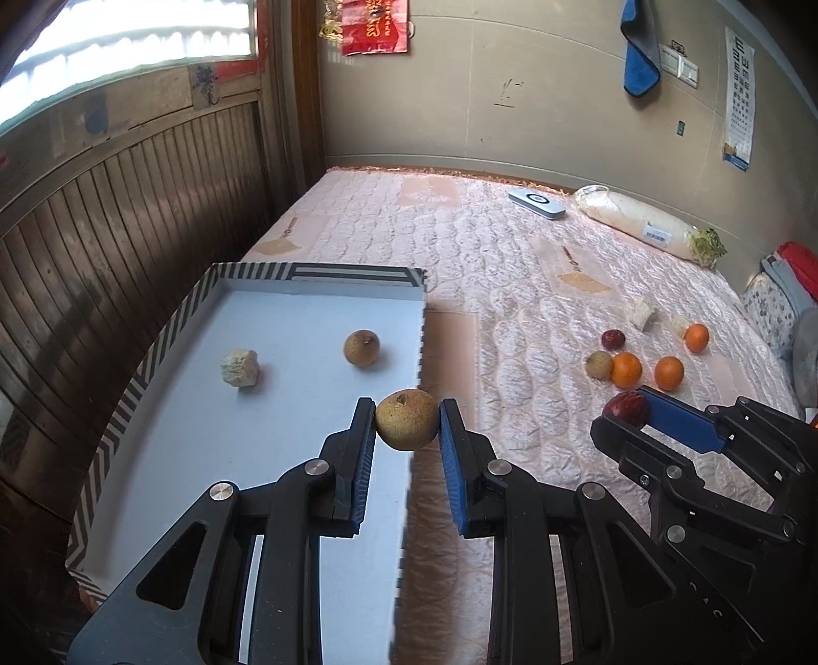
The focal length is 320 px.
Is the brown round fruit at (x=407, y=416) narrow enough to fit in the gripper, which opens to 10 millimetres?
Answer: No.
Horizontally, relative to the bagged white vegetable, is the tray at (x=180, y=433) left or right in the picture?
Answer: Left.
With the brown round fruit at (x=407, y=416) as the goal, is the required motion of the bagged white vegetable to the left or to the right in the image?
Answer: Left.
